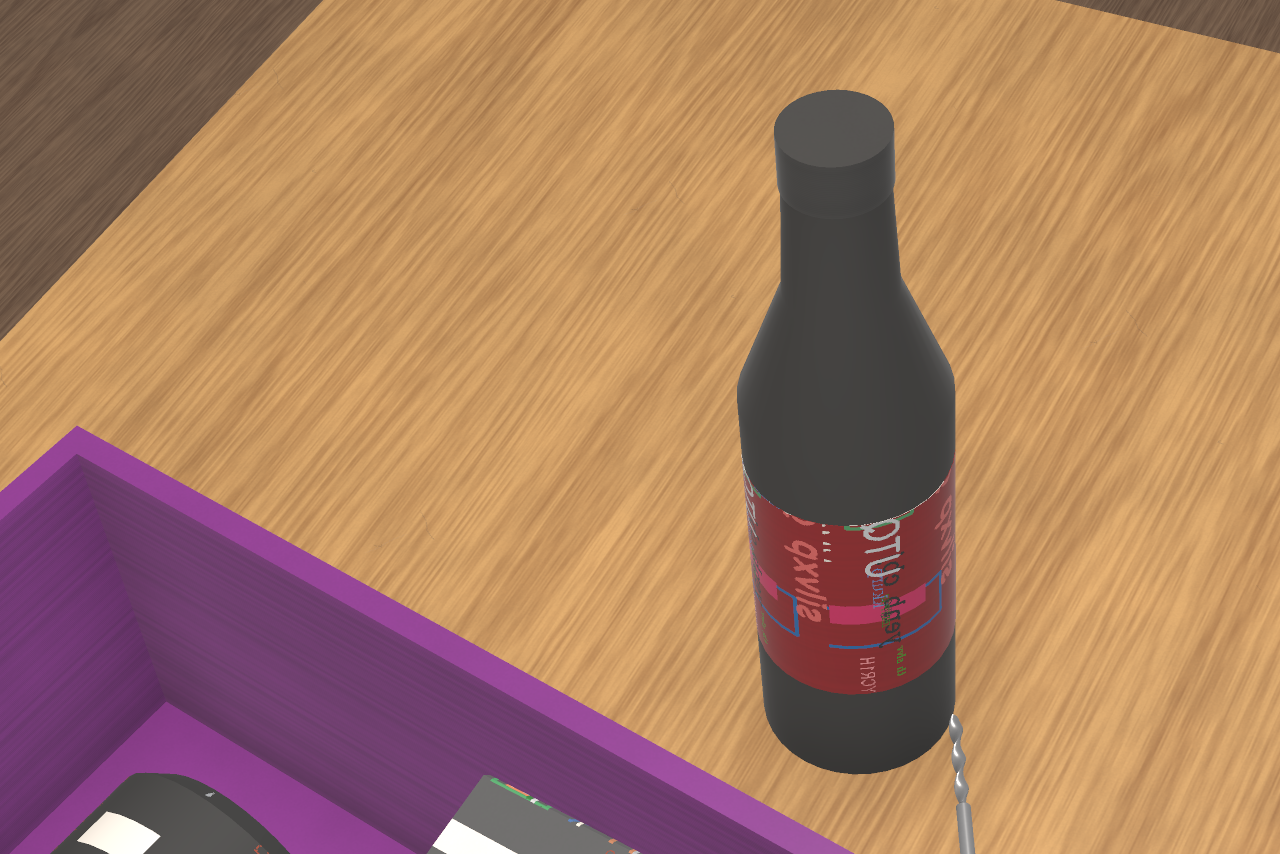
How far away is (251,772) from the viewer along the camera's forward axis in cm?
80.4

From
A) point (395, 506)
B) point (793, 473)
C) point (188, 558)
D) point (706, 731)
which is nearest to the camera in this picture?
point (793, 473)

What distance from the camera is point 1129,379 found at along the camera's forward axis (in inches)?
35.09

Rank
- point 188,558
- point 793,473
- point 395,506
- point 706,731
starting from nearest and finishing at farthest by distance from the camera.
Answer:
point 793,473, point 188,558, point 706,731, point 395,506

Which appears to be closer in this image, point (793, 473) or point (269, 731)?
point (793, 473)

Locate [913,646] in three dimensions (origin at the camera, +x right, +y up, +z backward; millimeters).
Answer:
(80, -64, -749)

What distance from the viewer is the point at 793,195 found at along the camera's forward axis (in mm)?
644

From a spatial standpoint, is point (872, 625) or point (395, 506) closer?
point (872, 625)

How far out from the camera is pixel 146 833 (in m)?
0.640

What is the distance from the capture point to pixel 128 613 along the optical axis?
792 millimetres

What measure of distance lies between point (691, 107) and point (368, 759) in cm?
35.7

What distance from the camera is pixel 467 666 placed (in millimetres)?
675

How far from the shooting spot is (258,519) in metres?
0.882

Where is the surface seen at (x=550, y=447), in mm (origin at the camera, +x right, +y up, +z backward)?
(-31, -7, -894)

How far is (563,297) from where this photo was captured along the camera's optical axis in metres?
0.945

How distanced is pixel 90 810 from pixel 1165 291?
0.414 meters

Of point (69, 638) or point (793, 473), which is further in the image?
point (69, 638)

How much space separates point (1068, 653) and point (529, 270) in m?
0.263

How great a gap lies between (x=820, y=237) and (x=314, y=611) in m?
0.178

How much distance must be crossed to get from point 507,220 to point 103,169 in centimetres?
153.3

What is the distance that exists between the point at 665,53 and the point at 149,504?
38.2cm

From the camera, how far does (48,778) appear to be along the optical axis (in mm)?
792

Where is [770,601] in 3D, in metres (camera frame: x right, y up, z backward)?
(0.038, -0.051, -0.747)
